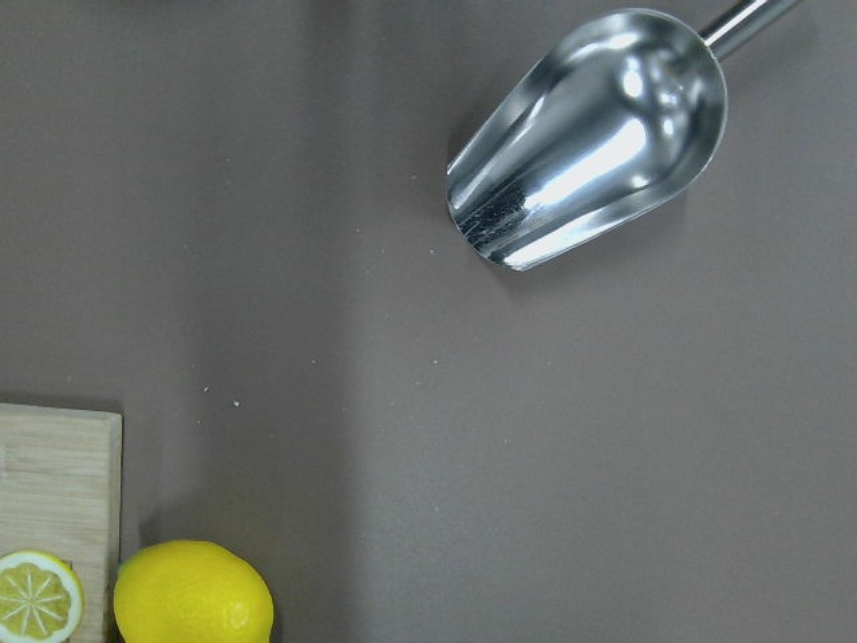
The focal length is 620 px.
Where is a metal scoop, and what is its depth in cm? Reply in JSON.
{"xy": [589, 139], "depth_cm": 32.2}
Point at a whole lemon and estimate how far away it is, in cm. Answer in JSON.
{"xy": [193, 596], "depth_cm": 31.8}
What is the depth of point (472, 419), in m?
0.36
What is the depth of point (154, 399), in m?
0.36
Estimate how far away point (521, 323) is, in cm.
35.7
